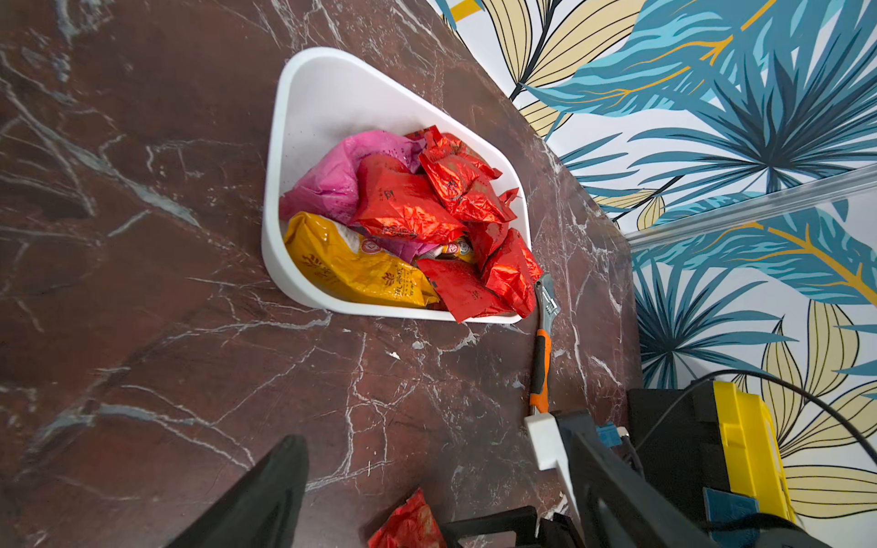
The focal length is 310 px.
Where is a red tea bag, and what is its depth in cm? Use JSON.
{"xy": [400, 210], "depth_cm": 19.8}
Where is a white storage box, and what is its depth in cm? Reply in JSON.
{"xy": [336, 99], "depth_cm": 22.5}
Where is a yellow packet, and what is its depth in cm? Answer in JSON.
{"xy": [339, 259], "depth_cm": 18.6}
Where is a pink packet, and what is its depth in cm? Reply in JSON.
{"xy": [324, 192], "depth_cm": 18.7}
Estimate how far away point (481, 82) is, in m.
0.441
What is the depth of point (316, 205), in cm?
18.8
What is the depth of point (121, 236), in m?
0.164
